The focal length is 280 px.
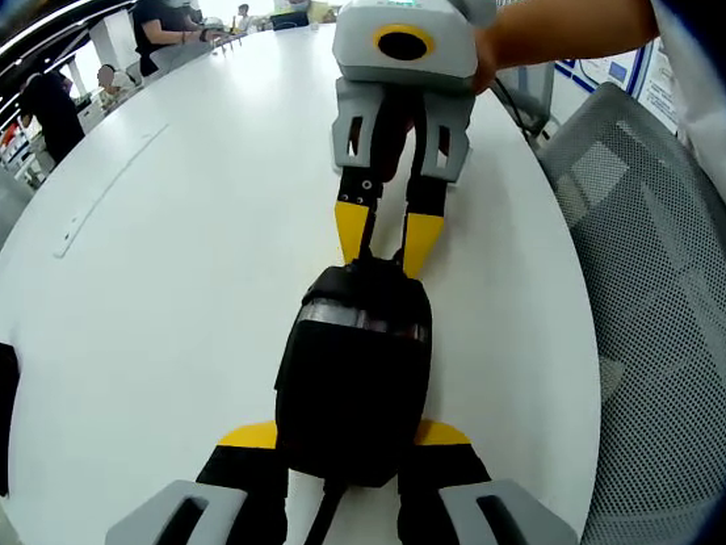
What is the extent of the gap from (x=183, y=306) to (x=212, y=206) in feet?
0.34

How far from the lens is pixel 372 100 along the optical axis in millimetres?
148

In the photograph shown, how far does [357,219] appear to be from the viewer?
0.17 metres

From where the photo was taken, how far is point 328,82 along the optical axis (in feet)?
1.34

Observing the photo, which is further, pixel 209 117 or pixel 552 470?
pixel 209 117

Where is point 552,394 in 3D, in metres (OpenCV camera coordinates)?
(0.131, 0.080, 0.144)

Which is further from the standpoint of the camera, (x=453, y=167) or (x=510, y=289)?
(x=510, y=289)

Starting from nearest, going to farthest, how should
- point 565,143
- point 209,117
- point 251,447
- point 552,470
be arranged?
point 251,447 < point 552,470 < point 565,143 < point 209,117

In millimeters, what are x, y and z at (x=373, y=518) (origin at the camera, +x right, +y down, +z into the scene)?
(7, 130, 105)

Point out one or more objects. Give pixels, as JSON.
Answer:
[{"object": "grey mesh chair", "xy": [655, 302]}]

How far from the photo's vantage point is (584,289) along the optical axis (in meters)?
0.19

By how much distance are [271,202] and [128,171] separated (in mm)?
305

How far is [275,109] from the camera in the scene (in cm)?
34.4

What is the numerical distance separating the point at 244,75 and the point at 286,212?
0.54 meters

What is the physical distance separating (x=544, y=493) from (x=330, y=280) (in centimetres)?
19.3

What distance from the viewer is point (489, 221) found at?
22.0 centimetres

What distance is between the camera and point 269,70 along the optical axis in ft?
1.61

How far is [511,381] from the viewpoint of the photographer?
15.1cm
